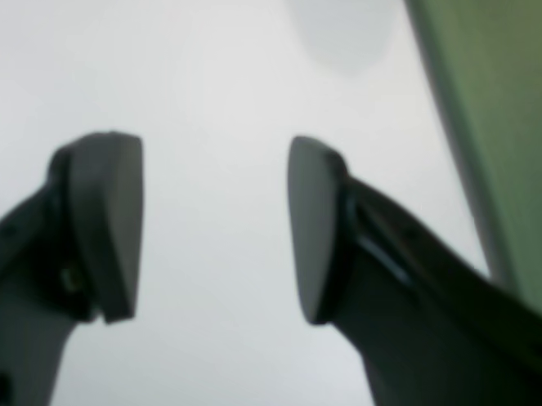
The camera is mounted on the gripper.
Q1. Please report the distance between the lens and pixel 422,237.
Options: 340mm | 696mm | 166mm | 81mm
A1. 81mm

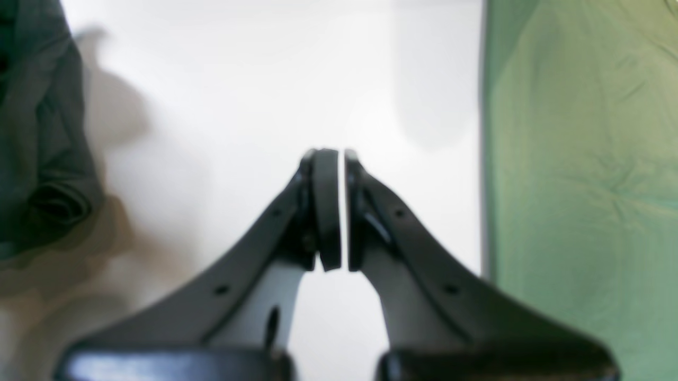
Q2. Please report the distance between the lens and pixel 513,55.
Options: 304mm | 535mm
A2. 304mm

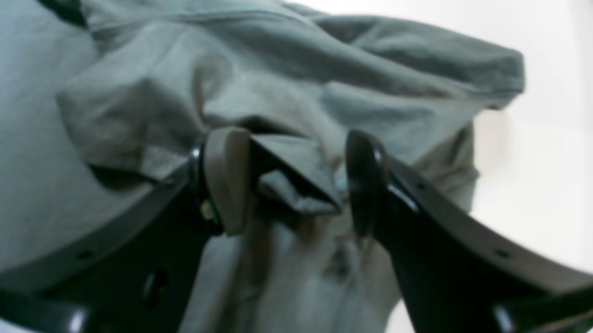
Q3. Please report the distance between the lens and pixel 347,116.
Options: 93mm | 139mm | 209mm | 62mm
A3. 139mm

